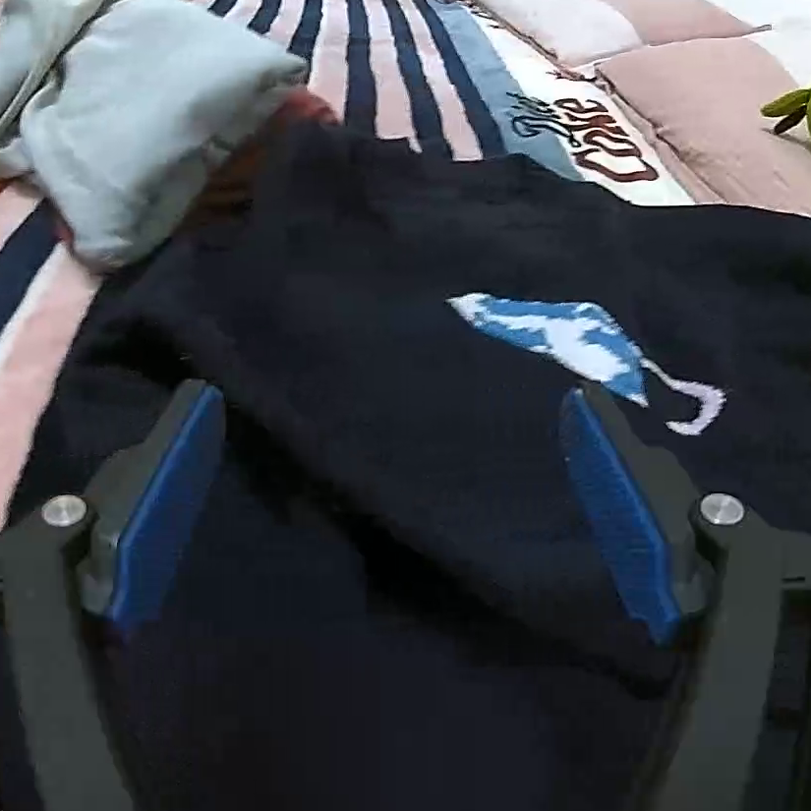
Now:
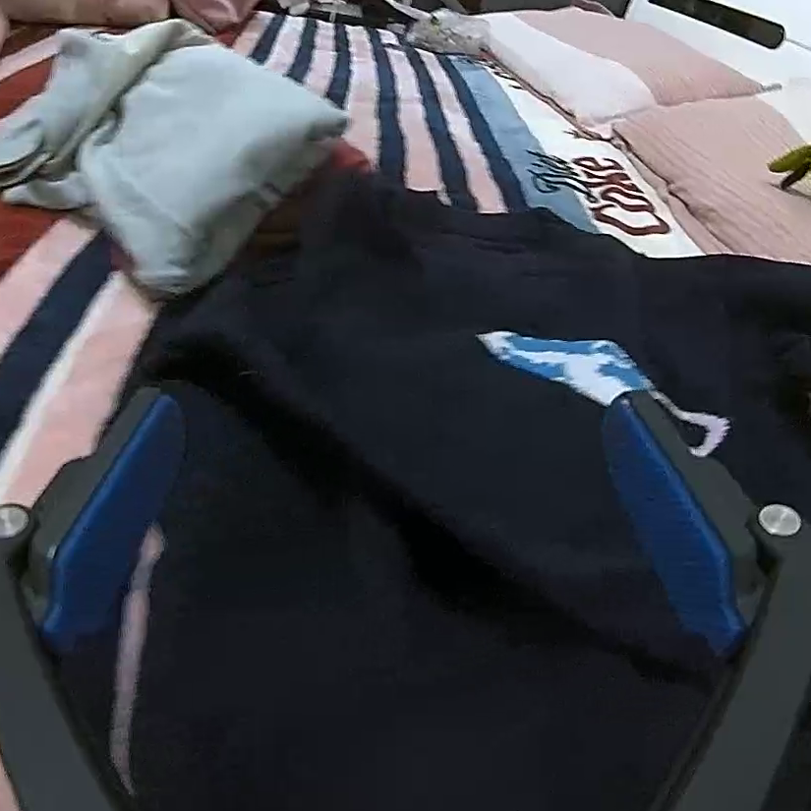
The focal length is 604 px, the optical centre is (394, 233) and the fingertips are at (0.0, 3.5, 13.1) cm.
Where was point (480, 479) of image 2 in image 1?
[445, 473]
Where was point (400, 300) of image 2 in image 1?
[364, 263]
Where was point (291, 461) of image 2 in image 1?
[235, 457]
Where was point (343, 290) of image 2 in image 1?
[301, 254]
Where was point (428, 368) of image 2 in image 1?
[389, 342]
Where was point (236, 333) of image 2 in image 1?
[177, 311]
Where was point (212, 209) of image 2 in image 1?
[154, 171]
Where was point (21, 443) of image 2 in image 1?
out of view
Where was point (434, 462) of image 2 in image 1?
[392, 455]
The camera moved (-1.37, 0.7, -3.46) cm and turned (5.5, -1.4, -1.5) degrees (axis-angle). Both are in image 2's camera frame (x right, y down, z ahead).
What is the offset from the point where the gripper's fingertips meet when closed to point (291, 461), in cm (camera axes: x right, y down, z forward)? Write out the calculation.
In image 1: (235, 457)
Lens distortion: large, but it mostly cancels out here
Without the rotation = (235, 457) rotated by (-5.5, 1.4, 1.5) degrees = (238, 520)
Parallax in y = 520 - 461 = 59 px
Pixels from centre = 520 - 233 = 287 px
Depth = (focal length * move down - pixels from centre * move ahead) / parallax = (604 * 0.7 - 287 * (-3.46)) / 59 = (422.8 - (-993.02)) / 59 = 1415.82 / 59 = 24.0 cm
Right of the camera ~ -4.4 cm
Down from the camera ~ 9.7 cm
Offset = (right, down, depth) - fingertips = (-4.4, 9.7, 24.0) - (0.0, 3.5, 13.1) = (-4.4, 6.2, 10.9) cm
Between the fingers? no
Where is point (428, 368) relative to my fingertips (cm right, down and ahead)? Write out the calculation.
In image 1: (389, 342)
Lens distortion: small
Without the rotation = (389, 342) rotated by (-5.5, 1.4, 1.5) degrees = (400, 403)
Parallax in y = 403 - 368 = 35 px
Pixels from centre = 403 - 233 = 170 px
Depth = (focal length * move down - pixels from centre * move ahead) / parallax = (604 * 0.7 - 170 * (-3.46)) / 35 = (422.8 - (-588.2)) / 35 = 1011 / 35 = 28.9 cm
Right of the camera = (x - centre x) * depth / focal length = (428 - 394) * 28.9 / 604 = 1.6 cm
Down from the camera = (y - centre y) * depth / focal length = (368 - 233) * 28.9 / 604 = 6.5 cm
Offset = (right, down, depth) - fingertips = (1.6, 6.5, 28.9) - (0.0, 3.5, 13.1) = (1.6, 3.0, 15.8) cm
Between the fingers? no
